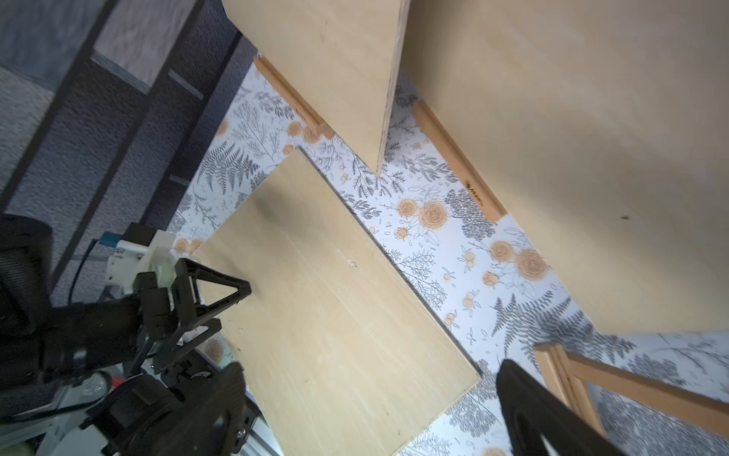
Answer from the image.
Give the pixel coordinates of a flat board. 335,315
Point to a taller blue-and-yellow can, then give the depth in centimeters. not found
